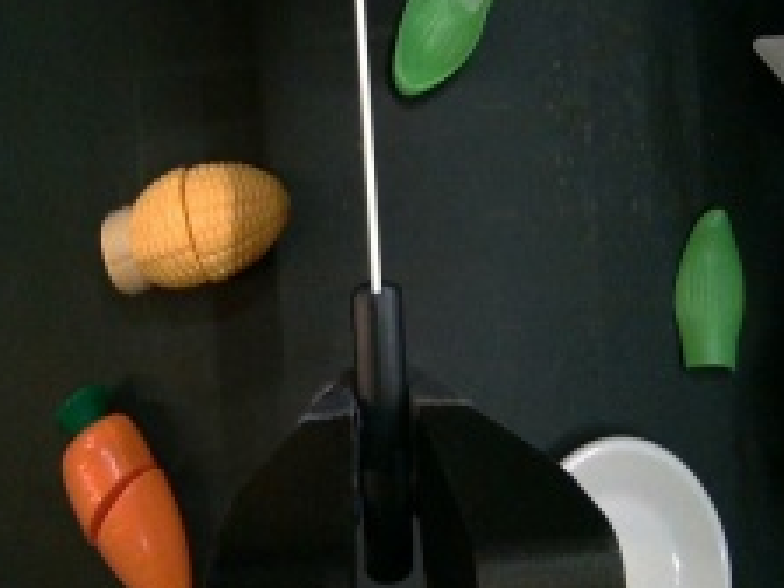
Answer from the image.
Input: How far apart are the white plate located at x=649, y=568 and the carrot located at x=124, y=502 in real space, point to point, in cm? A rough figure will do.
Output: Somewhere around 23 cm.
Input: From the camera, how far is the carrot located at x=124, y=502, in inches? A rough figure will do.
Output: About 9 in from the camera.
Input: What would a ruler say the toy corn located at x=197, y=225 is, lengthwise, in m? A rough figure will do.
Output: Looks like 0.08 m.
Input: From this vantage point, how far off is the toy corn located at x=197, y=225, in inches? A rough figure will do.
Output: It's roughly 9 in from the lens.
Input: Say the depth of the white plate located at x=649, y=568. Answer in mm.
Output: The depth is 248 mm.
